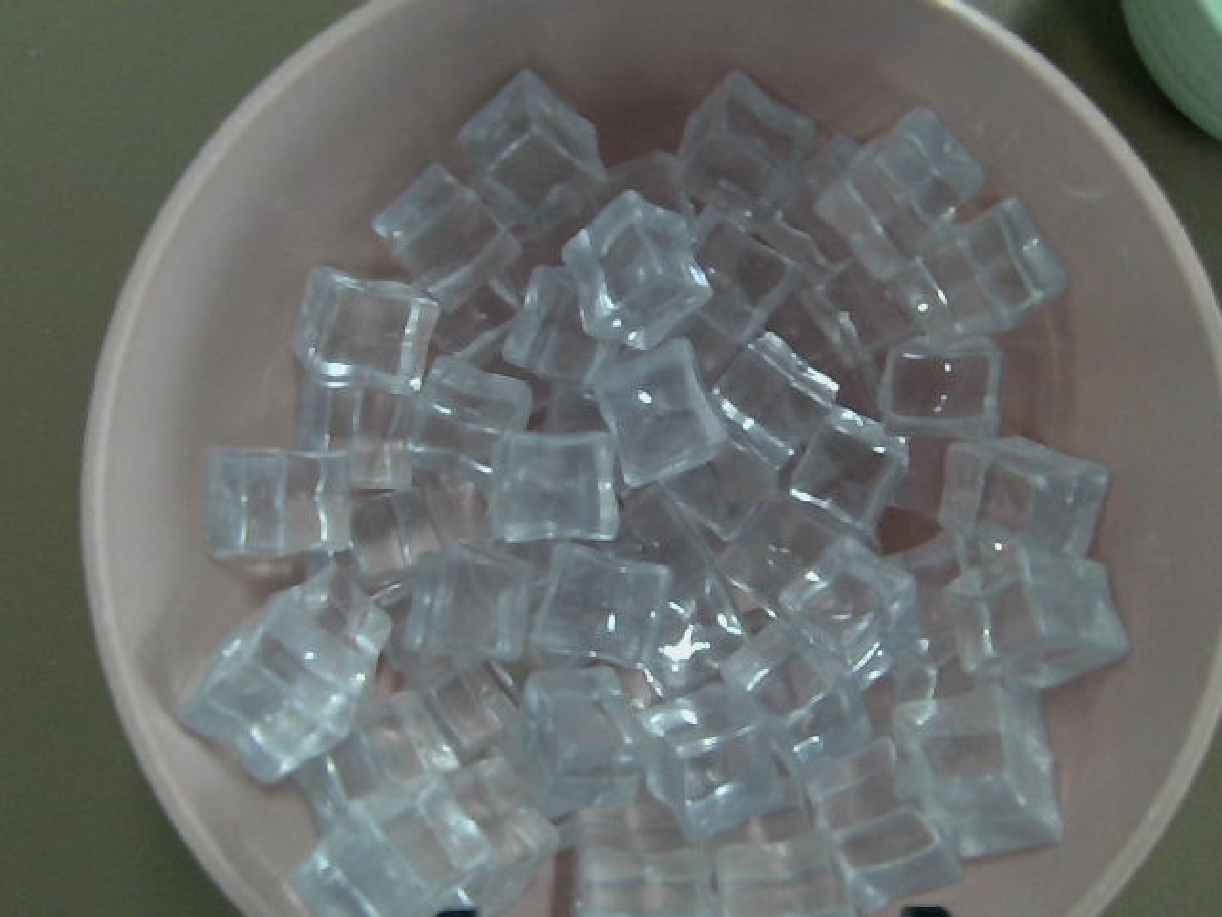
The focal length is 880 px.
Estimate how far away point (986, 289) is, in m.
0.183
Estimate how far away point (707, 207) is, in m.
0.197
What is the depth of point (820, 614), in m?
0.191
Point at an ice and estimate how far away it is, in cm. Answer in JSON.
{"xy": [638, 277], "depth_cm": 19.0}
